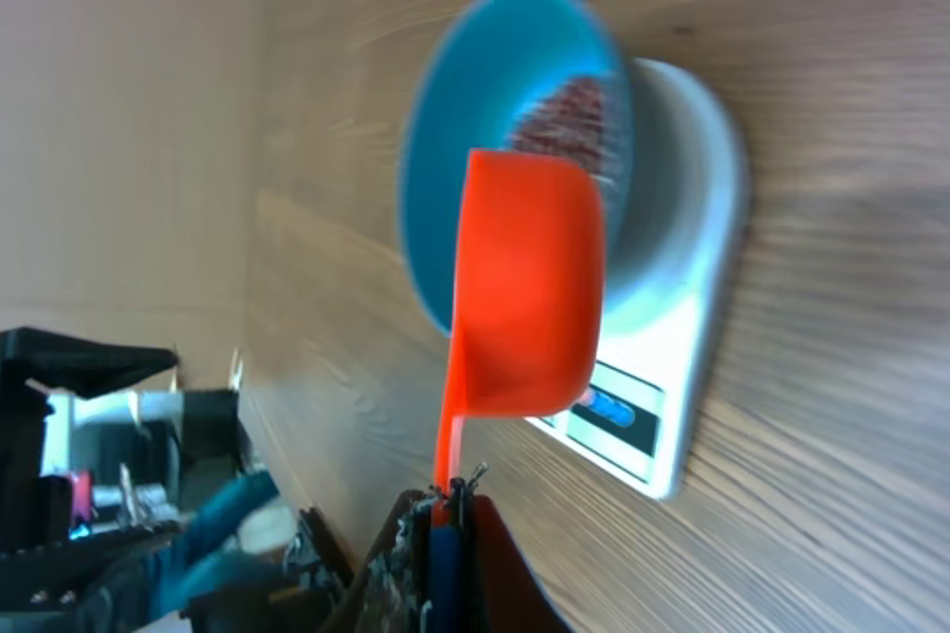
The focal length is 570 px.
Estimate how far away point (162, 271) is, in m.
0.940
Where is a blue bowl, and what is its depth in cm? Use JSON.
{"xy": [523, 44], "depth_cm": 29.2}
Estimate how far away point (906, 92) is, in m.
0.219
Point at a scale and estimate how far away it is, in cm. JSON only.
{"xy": [625, 428], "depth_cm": 30.7}
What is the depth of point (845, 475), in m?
0.236
